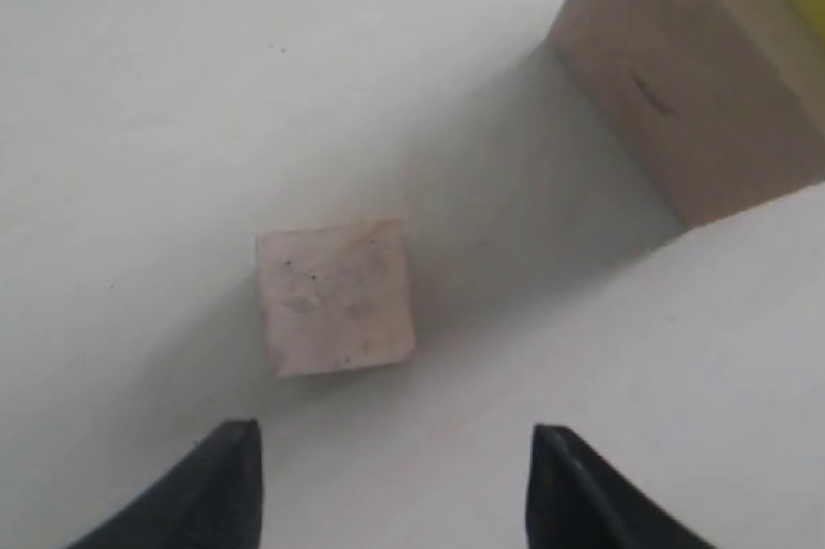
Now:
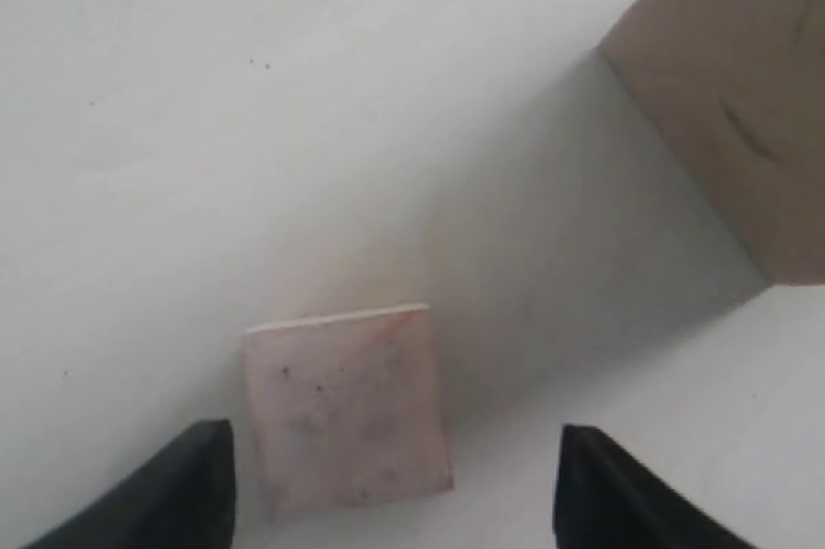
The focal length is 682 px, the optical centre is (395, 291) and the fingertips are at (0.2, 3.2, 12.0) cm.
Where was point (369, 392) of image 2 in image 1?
[353, 281]
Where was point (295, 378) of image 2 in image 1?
[296, 269]
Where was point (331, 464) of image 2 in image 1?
[322, 337]
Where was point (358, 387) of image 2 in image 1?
[344, 277]
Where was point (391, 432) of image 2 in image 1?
[369, 313]
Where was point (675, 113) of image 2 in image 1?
[603, 87]
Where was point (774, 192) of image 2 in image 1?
[674, 141]
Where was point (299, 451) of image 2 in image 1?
[298, 326]
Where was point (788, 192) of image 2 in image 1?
[682, 139]
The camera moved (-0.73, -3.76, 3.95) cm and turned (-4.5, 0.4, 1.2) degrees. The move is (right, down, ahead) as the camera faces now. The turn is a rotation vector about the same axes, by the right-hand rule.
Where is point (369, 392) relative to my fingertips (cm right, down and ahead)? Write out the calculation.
In image 1: (353, 281)
Lens distortion: small
With the camera's turn undone = (353, 281) rotated by (4.5, -0.4, -1.2) degrees = (347, 228)
Disparity in y = 228 − 392 = -164 px
Pixels from centre = 228 − 291 = -63 px
Depth = (focal length × move down − pixels from centre × move ahead) / disparity = (682 × (-3.76) − (-63) × 3.95) / (-164) = (-2564.32 − (-248.85)) / (-164) = -2315.47 / (-164) = 14.1 cm
Right of the camera = (x − centre x) × depth / focal length = (369 − 395) × 14.1 / 682 = -0.5 cm
Down from the camera = (y − centre y) × depth / focal length = (392 − 291) × 14.1 / 682 = 2.1 cm
From the fingertips = (right, down, depth) − fingertips = (-0.5, 2.1, 14.1) − (0.2, 3.2, 12.0) = (-0.7, -1.1, 2.1) cm
If I closed now, would that point be between the fingertips? no
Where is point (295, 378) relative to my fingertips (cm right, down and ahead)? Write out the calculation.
In image 1: (296, 269)
Lens distortion: small
With the camera's turn undone = (296, 269) rotated by (4.5, -0.4, -1.2) degrees = (290, 217)
Disparity in y = 217 − 378 = -161 px
Pixels from centre = 217 − 291 = -74 px
Depth = (focal length × move down − pixels from centre × move ahead) / disparity = (682 × (-3.76) − (-74) × 3.95) / (-161) = (-2564.32 − (-292.3)) / (-161) = -2272.02 / (-161) = 14.1 cm
Right of the camera = (x − centre x) × depth / focal length = (295 − 395) × 14.1 / 682 = -2.1 cm
Down from the camera = (y − centre y) × depth / focal length = (378 − 291) × 14.1 / 682 = 1.8 cm
From the fingertips = (right, down, depth) − fingertips = (-2.1, 1.8, 14.1) − (0.2, 3.2, 12.0) = (-2.3, -1.4, 2.1) cm
If I closed now, would that point be between the fingertips? no
